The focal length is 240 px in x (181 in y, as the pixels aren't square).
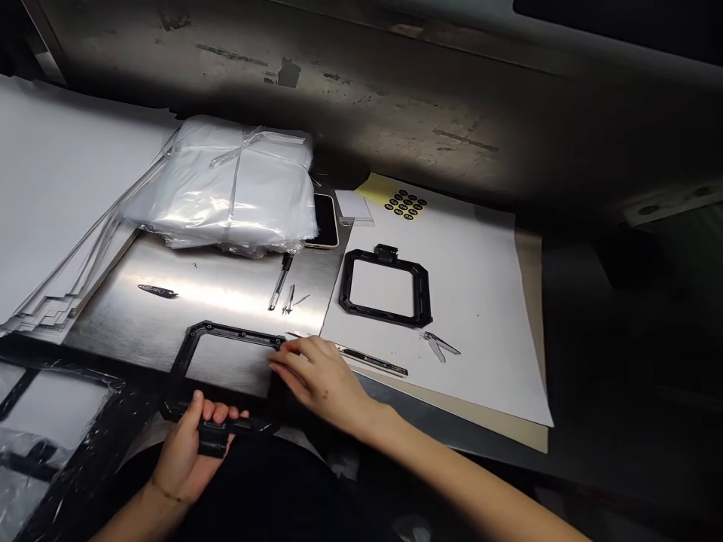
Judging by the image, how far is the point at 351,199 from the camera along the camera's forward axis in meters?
0.508

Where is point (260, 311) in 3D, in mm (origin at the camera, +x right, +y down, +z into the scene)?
(-129, 78, 317)

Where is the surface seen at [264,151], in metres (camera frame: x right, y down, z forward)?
(-0.131, -0.242, 0.336)

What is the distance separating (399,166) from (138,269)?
0.545m

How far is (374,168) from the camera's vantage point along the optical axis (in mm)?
553

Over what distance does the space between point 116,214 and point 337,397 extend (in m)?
0.382

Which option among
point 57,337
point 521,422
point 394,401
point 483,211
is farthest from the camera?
point 483,211

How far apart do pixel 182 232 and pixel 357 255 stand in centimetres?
28.3

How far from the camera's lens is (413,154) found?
52.7cm

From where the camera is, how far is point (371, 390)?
36.3 centimetres

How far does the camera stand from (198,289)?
11.04 inches

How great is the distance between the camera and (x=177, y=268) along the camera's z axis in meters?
0.275

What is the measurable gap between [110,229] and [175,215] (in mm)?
100

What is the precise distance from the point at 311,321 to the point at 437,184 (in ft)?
1.511

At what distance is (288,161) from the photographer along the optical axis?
0.358 m

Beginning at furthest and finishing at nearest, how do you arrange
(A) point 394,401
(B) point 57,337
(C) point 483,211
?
(C) point 483,211 > (A) point 394,401 > (B) point 57,337

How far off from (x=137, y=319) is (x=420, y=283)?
1.434ft

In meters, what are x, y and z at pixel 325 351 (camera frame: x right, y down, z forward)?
(-0.034, 0.110, 0.260)

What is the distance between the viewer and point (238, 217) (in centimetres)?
28.3

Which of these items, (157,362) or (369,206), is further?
(369,206)

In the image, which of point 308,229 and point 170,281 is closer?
point 170,281

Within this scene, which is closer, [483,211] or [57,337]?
[57,337]

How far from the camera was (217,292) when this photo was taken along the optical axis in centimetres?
29.5
